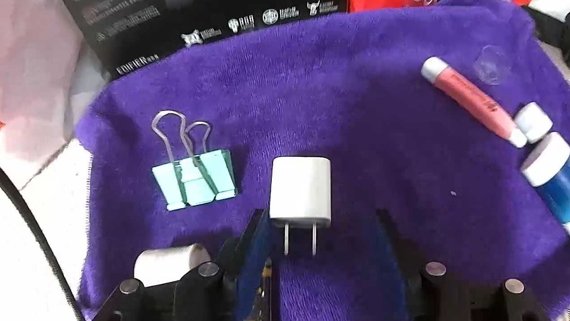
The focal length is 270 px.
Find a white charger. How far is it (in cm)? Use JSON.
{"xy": [299, 202], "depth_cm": 11.4}
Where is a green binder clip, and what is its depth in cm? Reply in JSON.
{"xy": [195, 180], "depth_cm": 13.1}
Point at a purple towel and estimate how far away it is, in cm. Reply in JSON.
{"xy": [334, 87], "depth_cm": 17.3}
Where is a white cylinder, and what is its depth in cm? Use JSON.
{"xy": [165, 265], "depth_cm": 9.8}
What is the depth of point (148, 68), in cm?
14.4
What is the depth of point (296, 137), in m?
0.16
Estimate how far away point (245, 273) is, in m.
0.08
